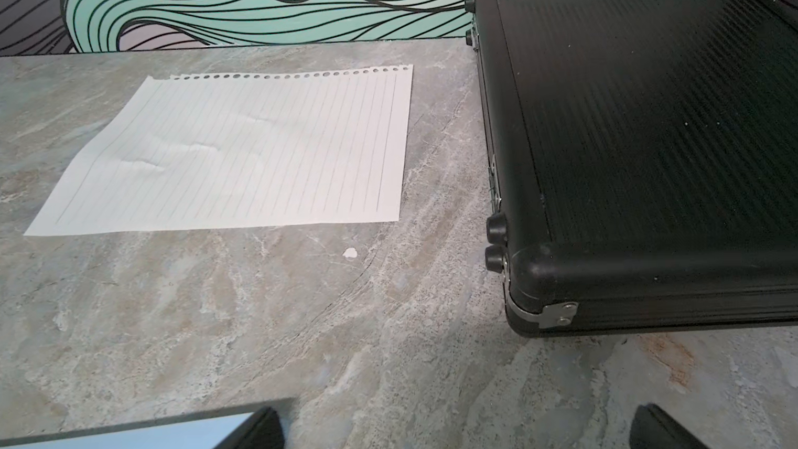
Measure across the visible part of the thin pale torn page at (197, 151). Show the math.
Actual size ≈ 25.3 cm
Endpoints: (75, 157), (405, 142)
Apparent size = √((405 − 75)² + (157 − 142)²) = 330 px
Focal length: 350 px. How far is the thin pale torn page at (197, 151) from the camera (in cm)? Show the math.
Distance = focal length × actual size ÷ apparent size = 350 × 25.3 ÷ 330 = 26.8 cm
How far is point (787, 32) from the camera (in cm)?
22.2
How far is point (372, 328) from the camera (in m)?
0.186
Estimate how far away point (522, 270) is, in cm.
14.0
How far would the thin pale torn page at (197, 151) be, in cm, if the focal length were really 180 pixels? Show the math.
Distance = focal length × actual size ÷ apparent size = 180 × 25.3 ÷ 330 = 13.8 cm
